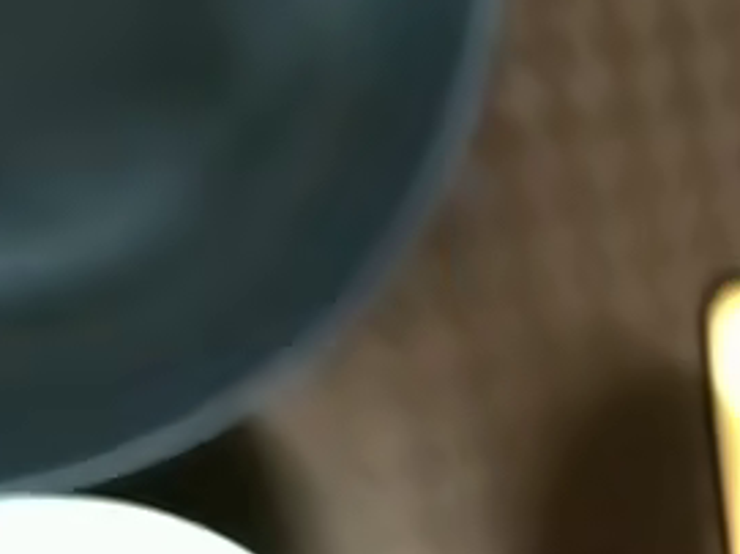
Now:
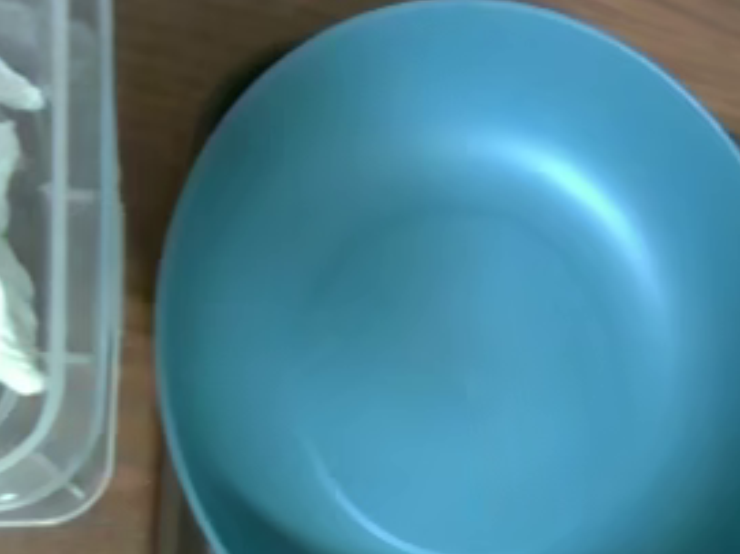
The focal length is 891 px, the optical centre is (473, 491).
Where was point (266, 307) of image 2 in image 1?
out of view
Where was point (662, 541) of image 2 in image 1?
[330, 137]
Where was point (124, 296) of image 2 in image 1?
out of view
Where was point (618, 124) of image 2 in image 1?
out of view
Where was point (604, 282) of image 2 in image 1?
out of view
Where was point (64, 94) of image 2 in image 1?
out of view
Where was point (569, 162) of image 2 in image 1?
out of view
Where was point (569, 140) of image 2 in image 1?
out of view
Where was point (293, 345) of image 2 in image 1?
out of view
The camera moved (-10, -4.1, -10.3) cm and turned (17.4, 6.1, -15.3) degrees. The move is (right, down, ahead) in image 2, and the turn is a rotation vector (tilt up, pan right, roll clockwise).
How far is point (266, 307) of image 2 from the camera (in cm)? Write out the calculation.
In image 1: out of view, so can't triangulate
Depth ≈ 26.0 cm
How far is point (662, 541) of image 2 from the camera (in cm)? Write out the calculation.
In image 1: (330, 137)
Lens distortion: small
Corrected for the turn = (330, 137) rotated by (-17.4, -6.1, 15.3) degrees = (305, 383)
Parallax in x = 305 - 662 = -357 px
Pixels from centre = 305 - 473 = -168 px
Depth = (focal length × move right - pixels from centre × move ahead) / parallax = (891 × (-10) - (-168) × (-10.3)) / (-357) = (-8910 - 1730.4) / (-357) = -10640.4 / (-357) = 29.8 cm
